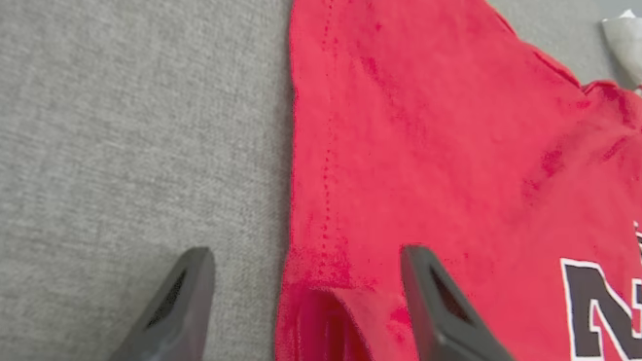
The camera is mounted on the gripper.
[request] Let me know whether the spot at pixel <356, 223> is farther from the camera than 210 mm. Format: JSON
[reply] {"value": false}
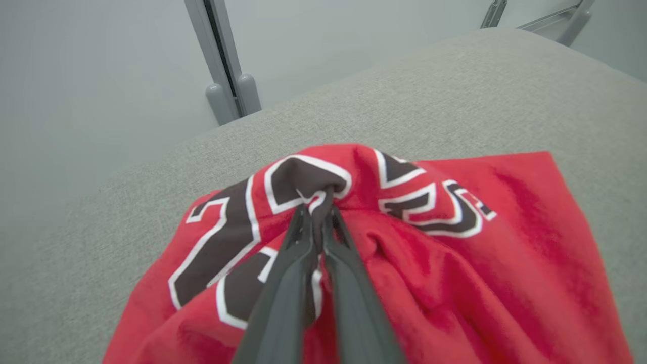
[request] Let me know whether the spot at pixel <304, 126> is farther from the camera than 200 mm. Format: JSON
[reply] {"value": true}
